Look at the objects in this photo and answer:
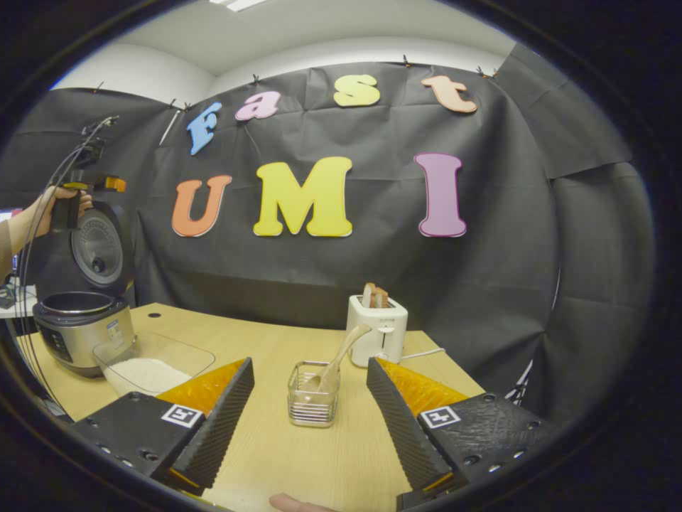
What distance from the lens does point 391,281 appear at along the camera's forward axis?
0.73 metres

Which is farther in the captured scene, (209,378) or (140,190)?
(140,190)

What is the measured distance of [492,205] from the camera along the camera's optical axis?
0.65m

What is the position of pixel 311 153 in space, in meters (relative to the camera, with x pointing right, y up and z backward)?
(-0.095, 0.431, -0.788)

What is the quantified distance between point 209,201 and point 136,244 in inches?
19.83

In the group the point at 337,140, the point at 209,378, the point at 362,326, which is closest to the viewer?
the point at 209,378

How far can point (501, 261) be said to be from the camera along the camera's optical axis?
2.116 feet

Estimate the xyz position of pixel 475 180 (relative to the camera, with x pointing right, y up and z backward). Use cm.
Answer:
(45.3, 29.2, -64.9)

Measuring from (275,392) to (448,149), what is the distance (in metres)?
0.92

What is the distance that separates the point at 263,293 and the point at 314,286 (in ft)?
0.63

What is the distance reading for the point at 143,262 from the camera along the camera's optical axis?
2.806ft

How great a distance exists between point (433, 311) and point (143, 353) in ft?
2.92

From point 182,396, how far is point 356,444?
30.5cm

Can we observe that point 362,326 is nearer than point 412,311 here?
Yes

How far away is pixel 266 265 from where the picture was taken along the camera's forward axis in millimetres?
786

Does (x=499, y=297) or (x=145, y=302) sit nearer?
(x=499, y=297)

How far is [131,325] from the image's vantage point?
346 millimetres

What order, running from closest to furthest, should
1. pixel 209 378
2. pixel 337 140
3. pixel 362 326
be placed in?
pixel 209 378, pixel 362 326, pixel 337 140

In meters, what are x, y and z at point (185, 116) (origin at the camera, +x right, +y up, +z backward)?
(-0.862, 0.997, -0.922)

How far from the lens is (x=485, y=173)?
2.103 ft

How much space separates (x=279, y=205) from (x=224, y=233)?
25.4 centimetres

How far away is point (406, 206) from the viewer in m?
0.70

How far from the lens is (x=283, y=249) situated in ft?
2.56
